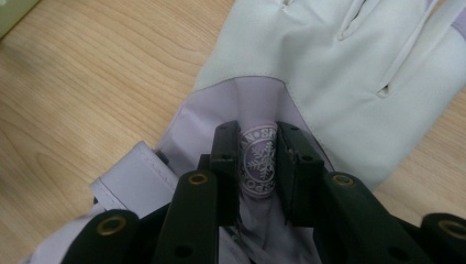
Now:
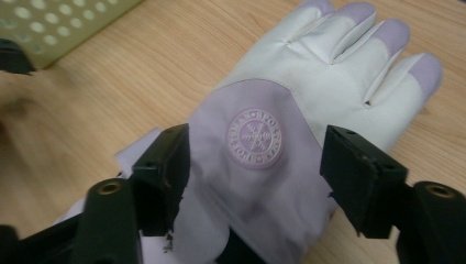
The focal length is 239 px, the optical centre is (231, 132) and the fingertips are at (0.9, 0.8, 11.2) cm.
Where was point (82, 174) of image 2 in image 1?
[65, 174]
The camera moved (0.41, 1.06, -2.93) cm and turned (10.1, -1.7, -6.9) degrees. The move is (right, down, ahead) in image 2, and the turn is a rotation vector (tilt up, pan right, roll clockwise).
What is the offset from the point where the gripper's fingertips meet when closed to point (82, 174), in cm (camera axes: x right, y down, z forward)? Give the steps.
Match in image 1: (65, 174)
Lens distortion: small
Without the rotation = (65, 174) rotated by (-10.1, 1.7, 6.9) degrees = (63, 197)
Shift in y = 197 − 174 = 23 px
Pixels from centre = 197 − 132 = 65 px
Depth = (focal length × move down − pixels from centre × move ahead) ÷ shift = (239 × 1.06 − 65 × (-2.93)) ÷ 23 = (253.34 − (-190.45)) ÷ 23 = 443.79 ÷ 23 = 19.3 cm
Right of the camera = (x − centre x) × depth ÷ focal length = (82 − 231) × 19.3 ÷ 239 = -12.0 cm
Down from the camera = (y − centre y) × depth ÷ focal length = (174 − 132) × 19.3 ÷ 239 = 3.4 cm
Offset = (right, down, depth) − fingertips = (-12.0, 3.4, 19.3) − (0.9, 0.8, 11.2) = (-12.9, 2.6, 8.1) cm
Would closing now pinch that exact spot? no
